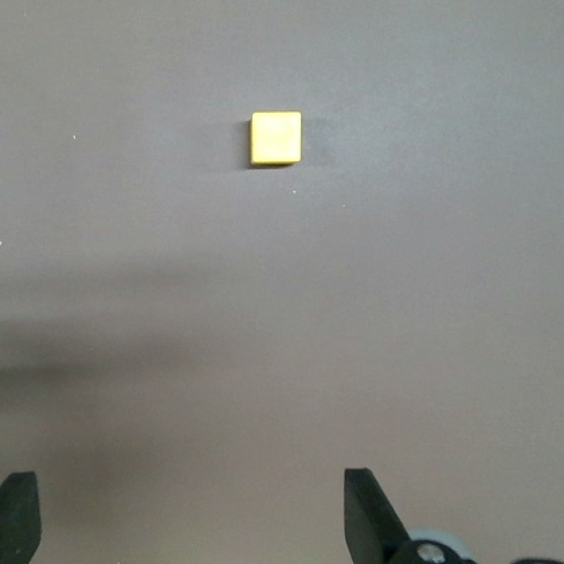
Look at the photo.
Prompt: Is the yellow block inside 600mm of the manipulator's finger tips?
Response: yep

